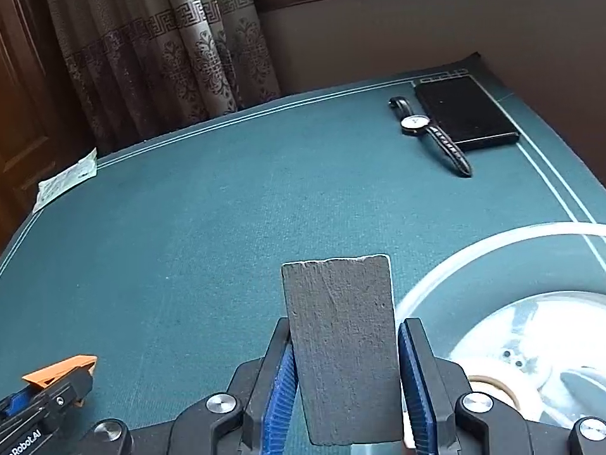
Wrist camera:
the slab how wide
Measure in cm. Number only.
2.8
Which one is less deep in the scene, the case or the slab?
slab
